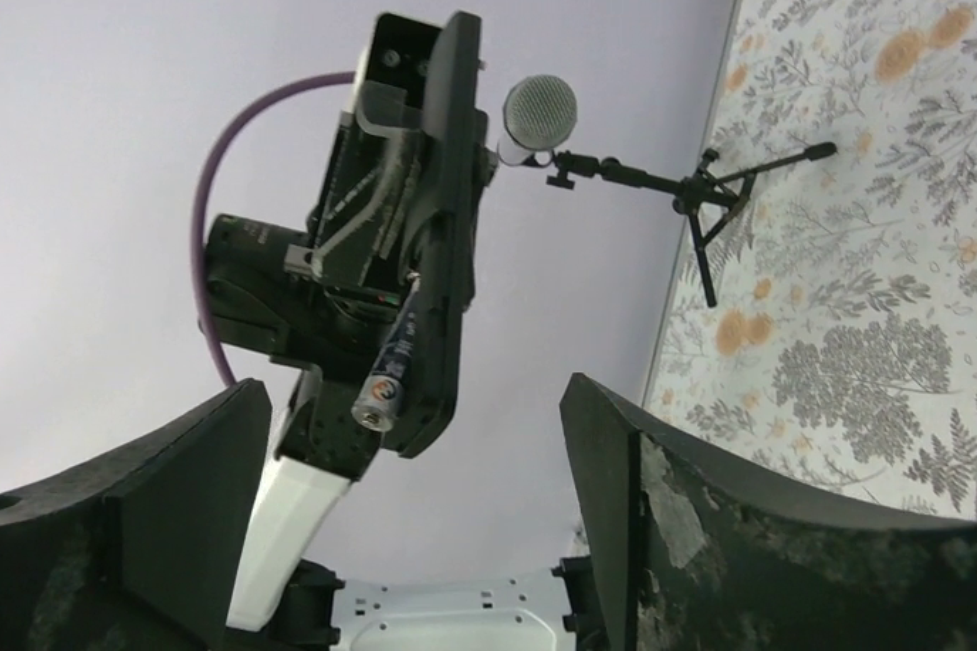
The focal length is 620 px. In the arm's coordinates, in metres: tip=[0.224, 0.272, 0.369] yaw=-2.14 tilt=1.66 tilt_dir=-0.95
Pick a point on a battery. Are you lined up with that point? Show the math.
Battery: at (377, 402)
Spot straight below the gripper: (415, 392)
Gap right in the image ≈ -0.002 m
Gap up in the image ≈ -0.005 m
Image right, in the arm's axes = (cos(yaw), sin(yaw)) = (cos(-2.14), sin(-2.14)) = (-0.539, -0.842)
Image up, in the arm's axes = (-sin(yaw), cos(yaw)) = (0.842, -0.539)
Move = gap right × image right + gap up × image up = -0.002 × (-0.539, -0.842) + (-0.005) × (0.842, -0.539) = (-0.003, 0.004) m
Goal = tip + move = (0.224, 0.272) + (-0.003, 0.004) = (0.221, 0.276) m
Distance to move = √((-0.003)² + 0.004²) = 0.005 m
Lined up (within 0.02 m)? 0.005 < 0.02, so yes
